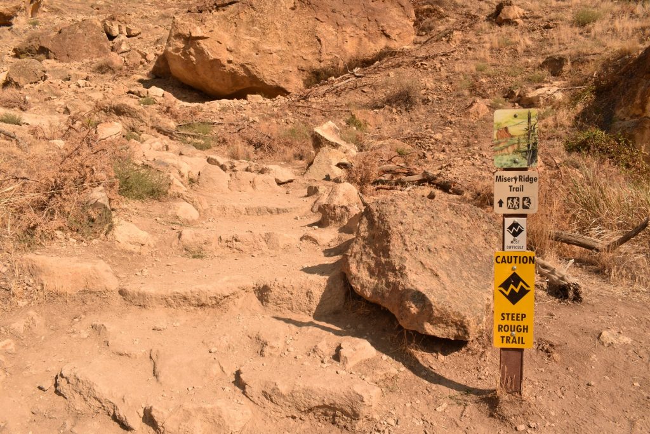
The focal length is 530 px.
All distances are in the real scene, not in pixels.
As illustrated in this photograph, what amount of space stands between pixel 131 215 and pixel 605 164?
5.32 m

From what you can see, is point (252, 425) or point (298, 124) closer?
point (252, 425)

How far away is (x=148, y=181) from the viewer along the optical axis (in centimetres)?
533

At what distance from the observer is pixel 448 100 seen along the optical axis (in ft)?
31.4

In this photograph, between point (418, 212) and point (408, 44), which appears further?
point (408, 44)

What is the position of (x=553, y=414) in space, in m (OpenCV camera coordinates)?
(1.25, 1.08, 2.88)

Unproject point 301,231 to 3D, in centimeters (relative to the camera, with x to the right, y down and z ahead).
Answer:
(-21, 13, 485)

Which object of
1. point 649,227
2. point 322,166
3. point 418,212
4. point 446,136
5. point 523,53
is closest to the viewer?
point 418,212

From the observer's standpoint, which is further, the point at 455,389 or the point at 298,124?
the point at 298,124

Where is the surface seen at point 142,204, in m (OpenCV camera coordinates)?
(-1.79, -0.12, 5.17)

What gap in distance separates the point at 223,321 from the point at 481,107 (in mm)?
6665

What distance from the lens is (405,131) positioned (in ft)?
28.6

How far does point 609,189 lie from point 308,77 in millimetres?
7117

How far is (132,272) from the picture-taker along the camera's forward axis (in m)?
4.08

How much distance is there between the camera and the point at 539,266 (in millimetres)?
4109

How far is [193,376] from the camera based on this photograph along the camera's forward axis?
3.17 metres

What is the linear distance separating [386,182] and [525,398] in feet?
11.8

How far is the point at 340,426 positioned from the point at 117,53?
1245 centimetres

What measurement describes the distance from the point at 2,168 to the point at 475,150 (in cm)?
585

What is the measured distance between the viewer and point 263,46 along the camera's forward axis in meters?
10.5

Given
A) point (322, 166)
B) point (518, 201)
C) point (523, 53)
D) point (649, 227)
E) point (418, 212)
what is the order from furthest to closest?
1. point (523, 53)
2. point (322, 166)
3. point (649, 227)
4. point (418, 212)
5. point (518, 201)

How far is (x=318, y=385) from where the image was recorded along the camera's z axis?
2967 mm

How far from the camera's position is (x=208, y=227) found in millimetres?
5105
